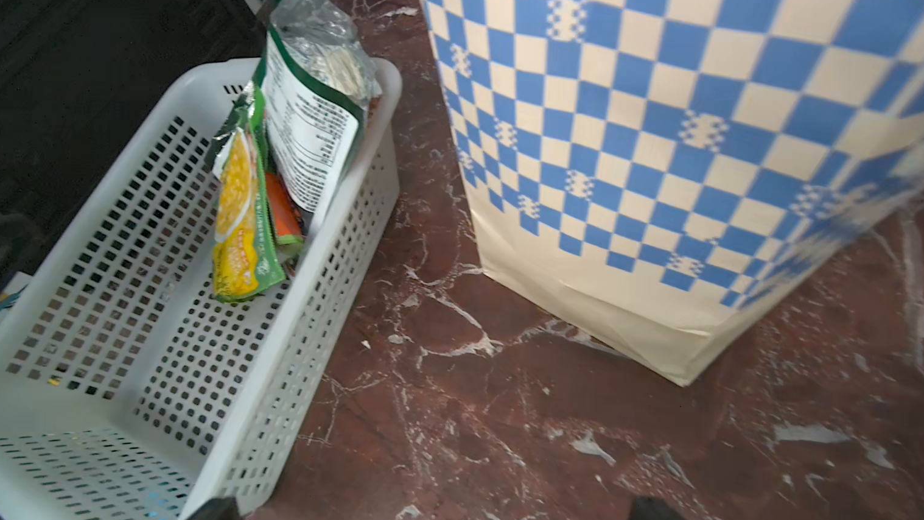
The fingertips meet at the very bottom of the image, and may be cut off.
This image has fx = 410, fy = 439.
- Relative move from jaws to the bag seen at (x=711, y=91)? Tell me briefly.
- Estimate: 7.5 cm right, 8.2 cm up and 6.0 cm forward.
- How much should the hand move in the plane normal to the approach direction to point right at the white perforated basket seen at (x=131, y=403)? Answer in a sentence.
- To center the white perforated basket seen at (x=131, y=403) on the tool axis, the gripper moves 28.2 cm left and 17.5 cm down.
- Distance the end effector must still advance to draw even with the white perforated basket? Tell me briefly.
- Still 23.0 cm.
